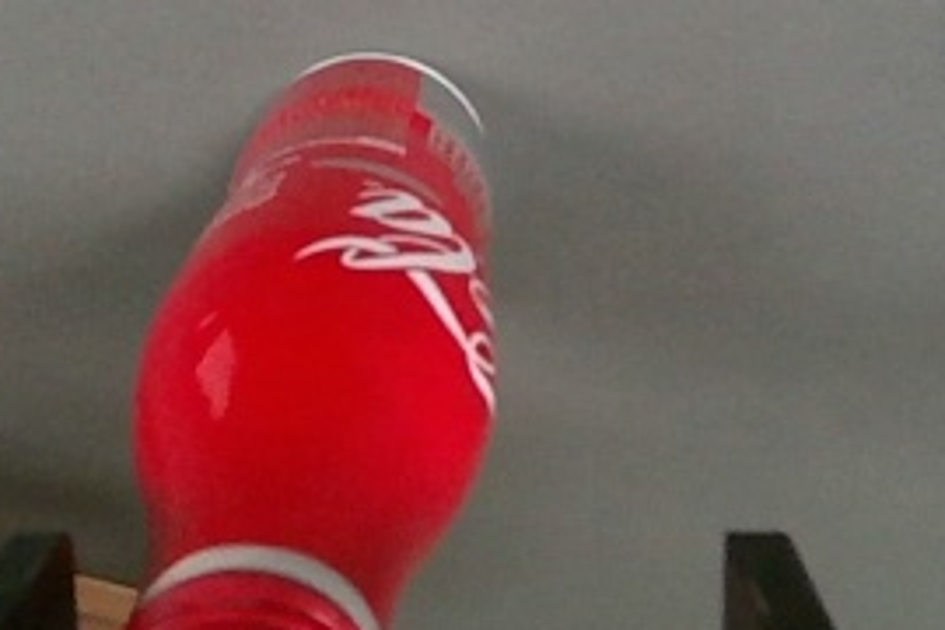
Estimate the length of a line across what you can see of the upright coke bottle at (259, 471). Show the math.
Real span ~ 4.0 cm
Edges: (135, 430), (443, 533)
Span in pixels = sqrt((443 - 135)**2 + (533 - 430)**2) = 325 px
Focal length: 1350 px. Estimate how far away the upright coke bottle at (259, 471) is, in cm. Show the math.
Depth = focal length * real span / span in pixels = 1350 * 4.0 / 325 = 16.6 cm
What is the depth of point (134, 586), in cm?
32.8
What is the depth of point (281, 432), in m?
0.15
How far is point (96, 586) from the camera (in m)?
0.31
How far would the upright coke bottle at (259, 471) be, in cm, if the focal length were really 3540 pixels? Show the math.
Depth = focal length * real span / span in pixels = 3540 * 4.0 / 325 = 43.6 cm
